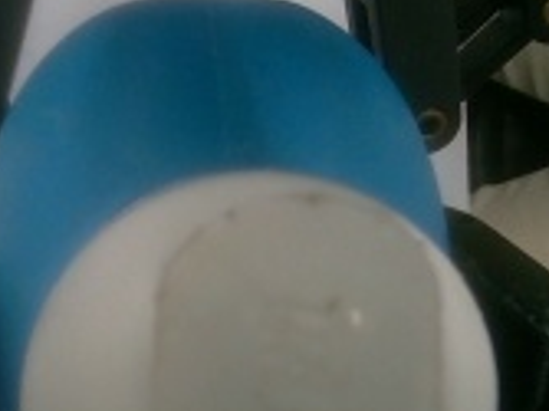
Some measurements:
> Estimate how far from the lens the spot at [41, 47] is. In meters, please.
0.269 meters.
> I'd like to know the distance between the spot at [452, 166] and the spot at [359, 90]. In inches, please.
Around 8.9 inches.
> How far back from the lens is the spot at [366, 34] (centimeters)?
Maybe 10.5 centimeters.
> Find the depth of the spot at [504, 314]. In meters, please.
It's 0.085 meters away.
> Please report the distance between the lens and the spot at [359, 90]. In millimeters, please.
Looks like 82 millimeters.
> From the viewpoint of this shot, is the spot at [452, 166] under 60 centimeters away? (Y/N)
Y
